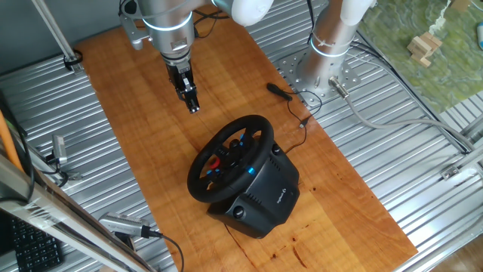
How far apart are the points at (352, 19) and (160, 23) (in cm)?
54.7
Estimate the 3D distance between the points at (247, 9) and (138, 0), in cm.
20.2
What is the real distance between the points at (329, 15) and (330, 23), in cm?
2.4
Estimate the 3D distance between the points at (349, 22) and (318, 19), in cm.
10.2
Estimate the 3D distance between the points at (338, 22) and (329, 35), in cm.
5.5
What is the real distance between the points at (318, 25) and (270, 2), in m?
0.42
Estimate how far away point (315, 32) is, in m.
1.06
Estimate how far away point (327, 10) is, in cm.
97.4
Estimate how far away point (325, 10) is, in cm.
98.3
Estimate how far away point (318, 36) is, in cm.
105.1
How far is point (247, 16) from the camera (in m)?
0.64
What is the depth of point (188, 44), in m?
0.75
